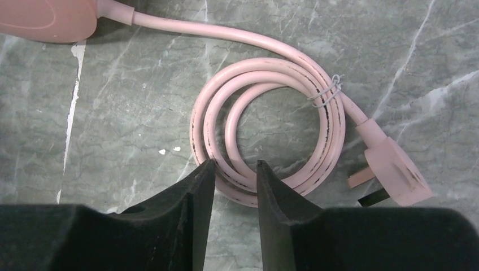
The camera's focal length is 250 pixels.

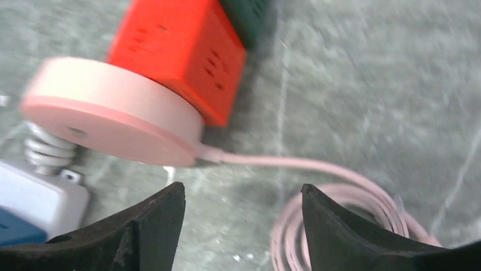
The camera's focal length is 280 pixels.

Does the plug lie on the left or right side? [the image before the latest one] right
